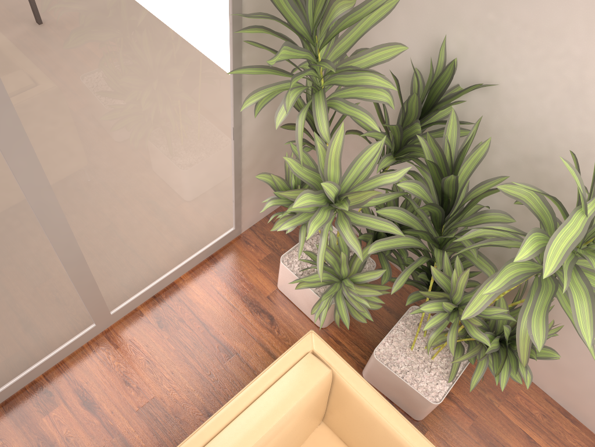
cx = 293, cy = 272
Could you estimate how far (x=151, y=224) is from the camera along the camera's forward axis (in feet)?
8.58

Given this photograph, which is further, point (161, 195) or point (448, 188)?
point (161, 195)

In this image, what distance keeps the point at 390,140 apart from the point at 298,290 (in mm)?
1046

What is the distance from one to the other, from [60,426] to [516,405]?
2.52m

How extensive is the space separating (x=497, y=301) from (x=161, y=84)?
162 centimetres

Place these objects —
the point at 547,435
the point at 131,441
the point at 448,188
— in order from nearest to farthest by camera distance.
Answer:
the point at 448,188, the point at 131,441, the point at 547,435

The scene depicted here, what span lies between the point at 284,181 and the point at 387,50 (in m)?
0.71

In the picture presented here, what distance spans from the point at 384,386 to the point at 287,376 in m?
0.95

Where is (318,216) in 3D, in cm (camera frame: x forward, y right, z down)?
(192, 9, -21)

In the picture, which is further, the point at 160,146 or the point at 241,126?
the point at 241,126

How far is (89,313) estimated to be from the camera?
108 inches

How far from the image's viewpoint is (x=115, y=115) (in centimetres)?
198

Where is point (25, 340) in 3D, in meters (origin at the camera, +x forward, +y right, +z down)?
(2.50, -1.31, 0.33)

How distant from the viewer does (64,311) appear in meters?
2.57

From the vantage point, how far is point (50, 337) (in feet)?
8.64

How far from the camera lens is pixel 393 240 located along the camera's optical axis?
7.37 feet

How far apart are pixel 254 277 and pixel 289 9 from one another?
1856mm

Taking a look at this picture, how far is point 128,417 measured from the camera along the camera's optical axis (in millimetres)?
2731

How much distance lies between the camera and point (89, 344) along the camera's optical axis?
2.92 meters

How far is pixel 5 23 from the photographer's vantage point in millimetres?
1470

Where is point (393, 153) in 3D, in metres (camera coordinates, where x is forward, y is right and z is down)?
(2.38, 0.46, -0.56)

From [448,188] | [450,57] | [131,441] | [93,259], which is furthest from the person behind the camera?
[131,441]

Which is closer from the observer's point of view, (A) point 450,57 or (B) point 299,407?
(B) point 299,407
